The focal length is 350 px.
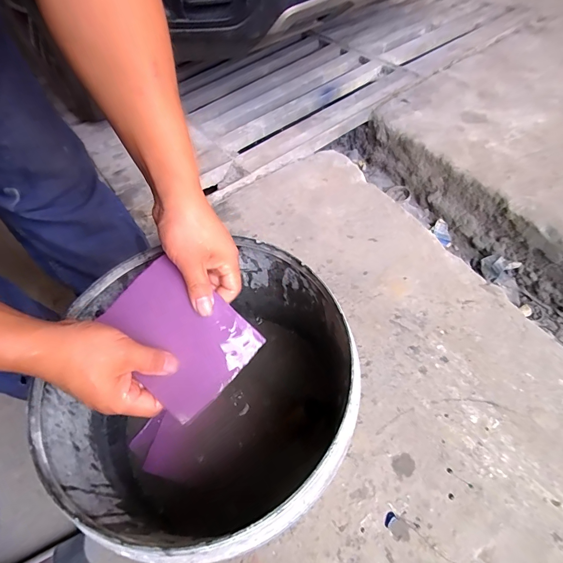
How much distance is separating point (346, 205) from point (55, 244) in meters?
0.715

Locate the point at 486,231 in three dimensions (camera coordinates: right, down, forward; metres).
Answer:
(0.622, -0.151, 1.072)

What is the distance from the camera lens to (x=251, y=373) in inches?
20.03

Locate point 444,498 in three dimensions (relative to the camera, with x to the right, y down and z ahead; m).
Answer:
(0.263, 0.350, 0.570)

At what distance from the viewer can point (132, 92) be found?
0.300 m

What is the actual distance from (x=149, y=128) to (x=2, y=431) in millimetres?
718

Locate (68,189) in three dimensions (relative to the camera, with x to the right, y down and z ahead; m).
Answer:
(-0.319, -0.138, 0.530)

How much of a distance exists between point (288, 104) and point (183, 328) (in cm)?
119.7

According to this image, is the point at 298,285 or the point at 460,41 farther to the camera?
the point at 460,41

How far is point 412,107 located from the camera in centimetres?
125.3

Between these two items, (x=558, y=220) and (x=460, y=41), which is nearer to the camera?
(x=558, y=220)

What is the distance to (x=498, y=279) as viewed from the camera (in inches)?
40.82

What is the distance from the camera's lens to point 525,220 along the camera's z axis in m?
0.935

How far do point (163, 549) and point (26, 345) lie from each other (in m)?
0.182

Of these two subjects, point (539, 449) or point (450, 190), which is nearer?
point (539, 449)

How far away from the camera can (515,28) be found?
1466 millimetres

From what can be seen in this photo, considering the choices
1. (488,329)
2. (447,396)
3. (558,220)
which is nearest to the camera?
(447,396)

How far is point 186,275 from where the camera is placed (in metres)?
0.343

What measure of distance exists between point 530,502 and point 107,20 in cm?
81.9

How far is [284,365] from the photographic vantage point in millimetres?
505

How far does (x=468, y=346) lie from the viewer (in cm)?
73.0

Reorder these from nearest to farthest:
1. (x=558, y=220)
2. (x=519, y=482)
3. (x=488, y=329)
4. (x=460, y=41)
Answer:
(x=519, y=482)
(x=488, y=329)
(x=558, y=220)
(x=460, y=41)

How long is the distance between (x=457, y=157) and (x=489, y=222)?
0.220 metres
